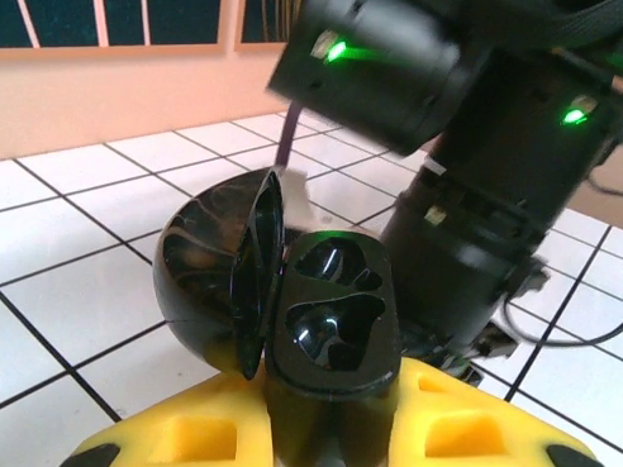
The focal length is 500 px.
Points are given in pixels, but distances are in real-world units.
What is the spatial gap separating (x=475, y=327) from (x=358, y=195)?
0.389 meters

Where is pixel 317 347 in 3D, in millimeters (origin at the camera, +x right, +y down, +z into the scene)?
(1, 17, 78)

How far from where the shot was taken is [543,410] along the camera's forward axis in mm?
328

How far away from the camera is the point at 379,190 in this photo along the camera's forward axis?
599 millimetres

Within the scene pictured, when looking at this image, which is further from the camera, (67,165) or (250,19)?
(250,19)

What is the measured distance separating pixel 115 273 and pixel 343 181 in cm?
30.7

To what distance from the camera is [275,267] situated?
0.085 m

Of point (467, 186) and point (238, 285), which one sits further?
point (467, 186)

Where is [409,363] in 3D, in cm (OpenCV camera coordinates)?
(1.7, 2.2, 8.6)

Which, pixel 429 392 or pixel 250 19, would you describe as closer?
pixel 429 392

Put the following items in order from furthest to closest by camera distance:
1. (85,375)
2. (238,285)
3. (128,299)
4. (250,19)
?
(250,19) → (128,299) → (85,375) → (238,285)

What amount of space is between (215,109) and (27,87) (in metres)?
0.259

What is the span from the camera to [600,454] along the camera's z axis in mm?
304

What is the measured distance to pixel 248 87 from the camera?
28.86 inches

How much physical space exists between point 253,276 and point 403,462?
3.2 cm

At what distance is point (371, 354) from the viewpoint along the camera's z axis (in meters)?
0.072

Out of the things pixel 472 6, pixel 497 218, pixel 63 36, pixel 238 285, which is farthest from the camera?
pixel 63 36

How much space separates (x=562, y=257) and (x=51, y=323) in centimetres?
47.8

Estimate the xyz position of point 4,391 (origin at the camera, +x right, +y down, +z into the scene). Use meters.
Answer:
(-0.166, 0.085, 0.274)

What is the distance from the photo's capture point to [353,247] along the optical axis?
9.4 cm

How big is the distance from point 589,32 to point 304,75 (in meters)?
0.088

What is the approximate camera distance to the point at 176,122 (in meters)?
0.656

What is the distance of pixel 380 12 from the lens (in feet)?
0.510
